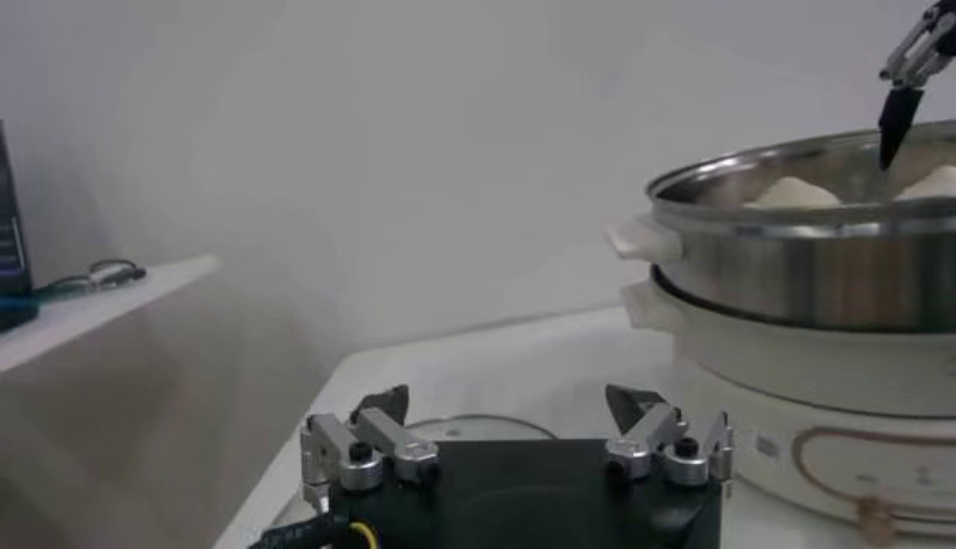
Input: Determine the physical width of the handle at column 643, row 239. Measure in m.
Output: approximately 0.054 metres
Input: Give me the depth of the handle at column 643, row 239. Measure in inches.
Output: approximately 14.3 inches
